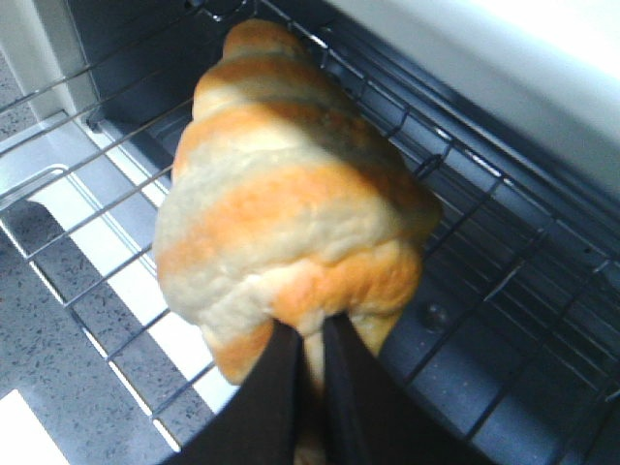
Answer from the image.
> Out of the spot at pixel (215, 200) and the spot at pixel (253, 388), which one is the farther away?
the spot at pixel (215, 200)
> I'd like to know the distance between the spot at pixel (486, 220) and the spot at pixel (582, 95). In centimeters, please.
~17.6 cm
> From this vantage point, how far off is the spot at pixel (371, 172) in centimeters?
~11.7 cm
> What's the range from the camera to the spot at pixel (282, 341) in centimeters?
~9.9 cm
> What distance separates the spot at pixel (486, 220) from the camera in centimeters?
~24.6 cm
